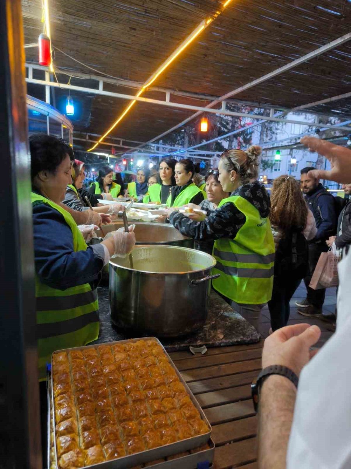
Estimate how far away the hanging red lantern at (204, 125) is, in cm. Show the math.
Opposite edges: (204, 117), (204, 132)
Physical size: about 37.0 cm
Size in the image = 132 - 117 = 15 px
Focal length: about 300 px
Depth = focal length * physical size / size in the image = 300 * 37.0 / 15 = 740.0 cm
